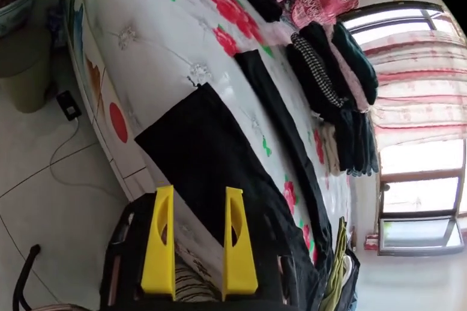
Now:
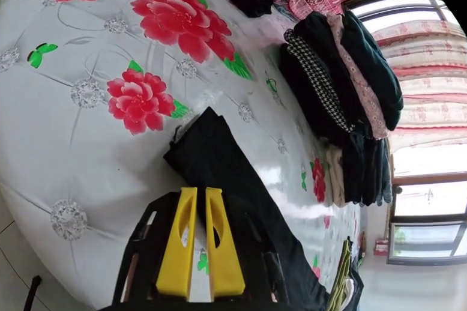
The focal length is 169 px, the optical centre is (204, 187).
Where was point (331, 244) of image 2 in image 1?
[331, 207]
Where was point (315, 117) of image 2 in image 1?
[313, 97]
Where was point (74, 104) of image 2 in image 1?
[199, 28]
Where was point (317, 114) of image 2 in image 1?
[315, 95]
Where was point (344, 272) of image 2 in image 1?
[342, 246]
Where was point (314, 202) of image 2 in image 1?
[317, 159]
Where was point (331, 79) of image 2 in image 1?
[325, 67]
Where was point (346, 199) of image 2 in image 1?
[341, 168]
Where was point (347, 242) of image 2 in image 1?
[342, 220]
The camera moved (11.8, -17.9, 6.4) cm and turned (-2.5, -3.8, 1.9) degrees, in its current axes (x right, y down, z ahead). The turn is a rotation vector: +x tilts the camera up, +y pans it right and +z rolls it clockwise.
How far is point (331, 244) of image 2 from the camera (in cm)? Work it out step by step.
In image 1: (331, 207)
Lens distortion: too large to triangulate
Estimated depth: about 55.7 cm
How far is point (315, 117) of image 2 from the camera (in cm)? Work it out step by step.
In image 1: (313, 97)
Lens distortion: too large to triangulate
Estimated depth: about 40.8 cm
